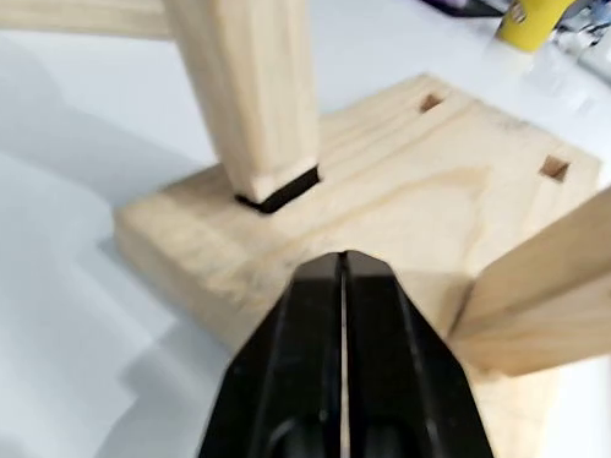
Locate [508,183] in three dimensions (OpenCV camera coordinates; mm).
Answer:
(106, -24, 188)

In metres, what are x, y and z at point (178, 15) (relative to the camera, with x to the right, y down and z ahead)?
(-0.031, -0.053, 0.098)

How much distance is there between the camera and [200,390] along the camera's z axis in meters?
0.109

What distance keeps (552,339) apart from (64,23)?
279 millimetres

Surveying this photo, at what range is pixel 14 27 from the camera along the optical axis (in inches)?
8.45

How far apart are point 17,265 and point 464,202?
17.2 centimetres

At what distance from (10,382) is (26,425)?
0.043 feet

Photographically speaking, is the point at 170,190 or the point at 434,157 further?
the point at 434,157

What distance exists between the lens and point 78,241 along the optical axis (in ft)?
0.437

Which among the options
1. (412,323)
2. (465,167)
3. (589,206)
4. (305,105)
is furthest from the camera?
(465,167)

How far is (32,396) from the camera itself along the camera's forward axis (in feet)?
0.323

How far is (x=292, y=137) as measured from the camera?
0.124m

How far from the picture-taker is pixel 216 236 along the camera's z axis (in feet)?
0.409

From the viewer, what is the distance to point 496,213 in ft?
0.550

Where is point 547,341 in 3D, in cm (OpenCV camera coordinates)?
(6.4, 3.0, 9.3)

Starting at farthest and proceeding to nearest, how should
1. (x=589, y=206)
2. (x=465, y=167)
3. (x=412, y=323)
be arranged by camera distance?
(x=465, y=167) > (x=589, y=206) > (x=412, y=323)

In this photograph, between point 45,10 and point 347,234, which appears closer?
point 347,234

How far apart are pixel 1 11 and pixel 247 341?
24.3 centimetres

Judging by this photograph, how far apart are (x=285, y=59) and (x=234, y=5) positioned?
2.0cm

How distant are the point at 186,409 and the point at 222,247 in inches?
1.91

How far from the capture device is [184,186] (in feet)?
0.451

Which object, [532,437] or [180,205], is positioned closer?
[532,437]

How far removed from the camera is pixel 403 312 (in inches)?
2.76
